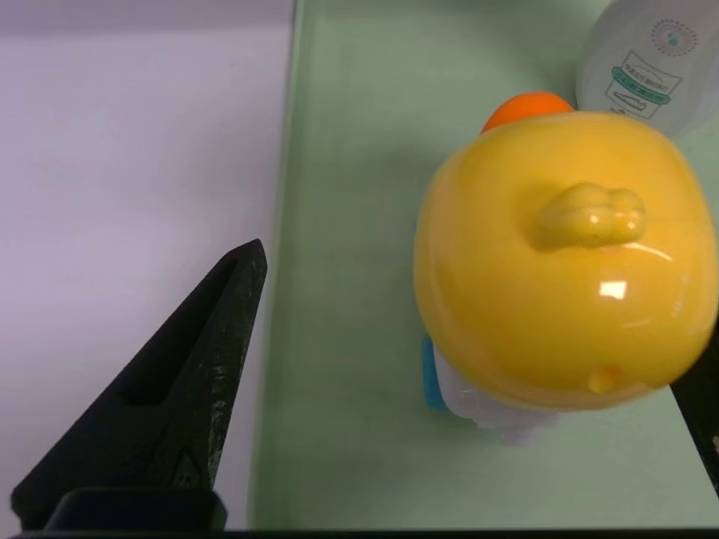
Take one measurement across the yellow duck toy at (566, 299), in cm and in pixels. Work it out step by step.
Actual size: about 4.5 cm
Endpoints: (566, 106), (566, 409)
Apparent size = 409 - 106 = 303 px
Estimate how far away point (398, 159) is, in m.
0.191
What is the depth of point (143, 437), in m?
0.067
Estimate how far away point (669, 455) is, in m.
0.162
